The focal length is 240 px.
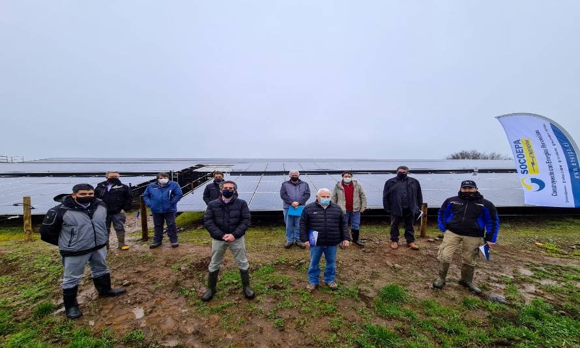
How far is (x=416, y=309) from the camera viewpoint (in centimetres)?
423

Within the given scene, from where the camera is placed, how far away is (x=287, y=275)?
17.8 feet

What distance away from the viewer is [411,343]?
3.40 m

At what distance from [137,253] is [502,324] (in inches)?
322

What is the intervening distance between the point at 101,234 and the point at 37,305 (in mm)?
1709

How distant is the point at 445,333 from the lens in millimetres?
3648

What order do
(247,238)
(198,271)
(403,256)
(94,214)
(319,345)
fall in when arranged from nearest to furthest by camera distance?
(319,345) → (94,214) → (198,271) → (403,256) → (247,238)

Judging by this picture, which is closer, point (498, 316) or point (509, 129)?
point (498, 316)

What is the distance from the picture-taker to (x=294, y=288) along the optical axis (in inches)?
191

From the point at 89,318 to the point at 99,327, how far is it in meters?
0.37

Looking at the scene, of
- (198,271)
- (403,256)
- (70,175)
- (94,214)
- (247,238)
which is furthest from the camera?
(70,175)

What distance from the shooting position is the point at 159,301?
4.44m

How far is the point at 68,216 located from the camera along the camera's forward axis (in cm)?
383

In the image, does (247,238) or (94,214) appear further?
(247,238)

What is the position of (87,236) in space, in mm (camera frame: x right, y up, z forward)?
(-3354, -1037, 3967)

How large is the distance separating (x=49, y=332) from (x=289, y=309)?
363 centimetres

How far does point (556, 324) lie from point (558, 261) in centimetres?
391

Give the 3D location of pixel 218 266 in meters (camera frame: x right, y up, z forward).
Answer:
(-1.34, -1.72, 4.48)

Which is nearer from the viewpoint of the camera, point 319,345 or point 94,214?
point 319,345

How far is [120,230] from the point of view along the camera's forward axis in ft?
22.2

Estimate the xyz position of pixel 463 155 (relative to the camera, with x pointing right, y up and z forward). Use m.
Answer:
(53.76, 5.87, 74.38)

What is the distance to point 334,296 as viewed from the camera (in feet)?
15.0

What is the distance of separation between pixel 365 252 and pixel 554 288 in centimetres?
381
